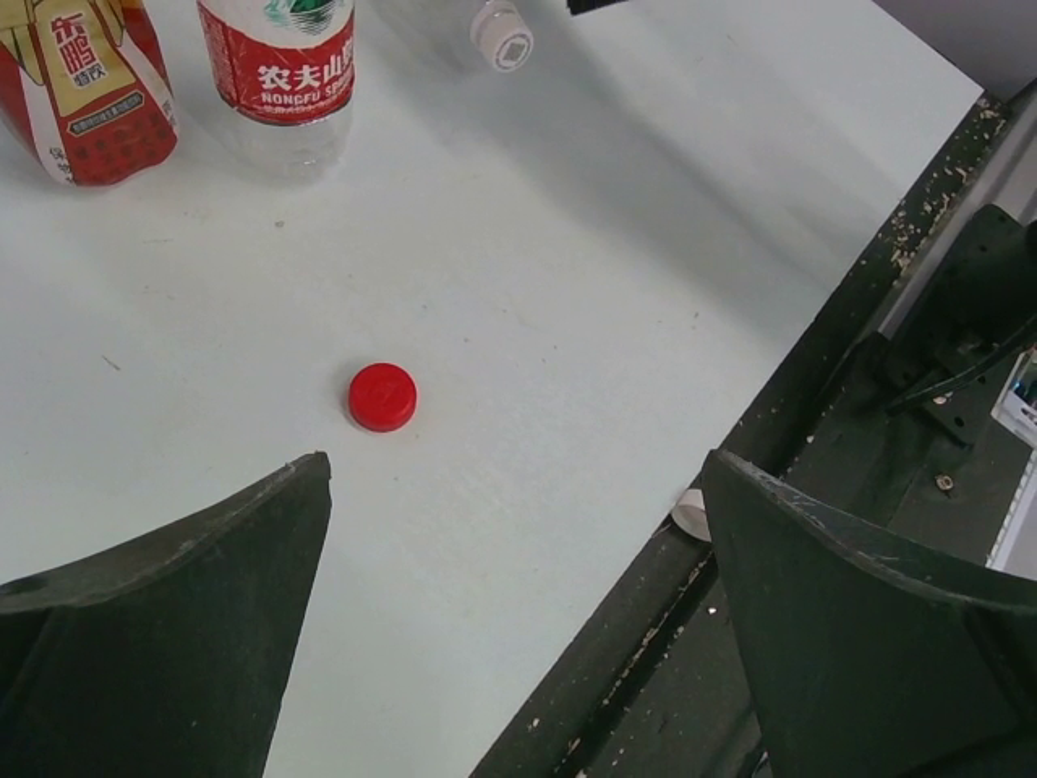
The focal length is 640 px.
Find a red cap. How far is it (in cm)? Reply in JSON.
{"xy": [383, 394], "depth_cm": 29.6}
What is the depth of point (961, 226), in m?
0.441
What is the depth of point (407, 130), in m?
0.368
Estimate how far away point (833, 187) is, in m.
0.436
